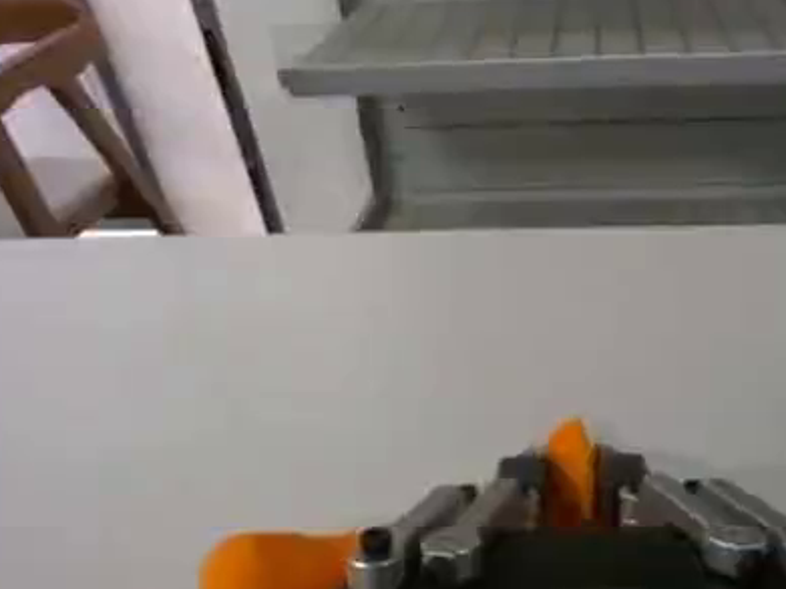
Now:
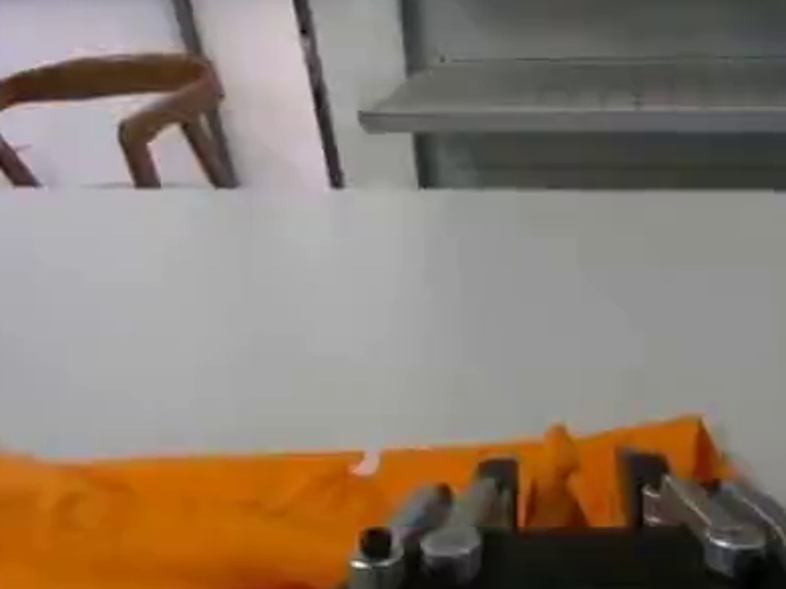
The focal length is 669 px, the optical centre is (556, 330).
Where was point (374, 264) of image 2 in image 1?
[282, 430]
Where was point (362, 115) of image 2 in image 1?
[284, 73]
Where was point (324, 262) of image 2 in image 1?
[185, 425]
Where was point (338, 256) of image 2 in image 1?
[213, 408]
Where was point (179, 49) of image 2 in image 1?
out of view
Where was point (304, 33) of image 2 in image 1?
out of view
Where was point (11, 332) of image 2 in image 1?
out of view
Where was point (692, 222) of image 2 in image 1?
out of view
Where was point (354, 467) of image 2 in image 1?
out of view
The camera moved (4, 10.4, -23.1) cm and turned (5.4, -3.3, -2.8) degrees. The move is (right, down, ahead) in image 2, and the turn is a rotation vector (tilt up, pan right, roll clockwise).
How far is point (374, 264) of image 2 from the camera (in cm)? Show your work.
Match in image 1: (282, 430)
Lens distortion: small
With the camera's turn undone = (282, 430) rotated by (-5.4, 3.3, 2.8) degrees = (316, 480)
Parallax in y = 480 − 264 = 216 px
Pixels from centre = 480 − 330 = 150 px
Depth = (focal length × move down − pixels from centre × move ahead) ÷ parallax = (669 × 10.4 − 150 × (-23.1)) ÷ 216 = (6957.6 − (-3465)) ÷ 216 = 10422.6 ÷ 216 = 48.3 cm
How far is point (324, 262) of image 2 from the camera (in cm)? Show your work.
Match in image 1: (185, 425)
Lens distortion: small
With the camera's turn undone = (185, 425) rotated by (-5.4, 3.3, 2.8) degrees = (223, 469)
Parallax in y = 469 − 262 = 207 px
Pixels from centre = 469 − 330 = 139 px
Depth = (focal length × move down − pixels from centre × move ahead) ÷ parallax = (669 × 10.4 − 139 × (-23.1)) ÷ 207 = (6957.6 − (-3210.9)) ÷ 207 = 10168.5 ÷ 207 = 49.1 cm
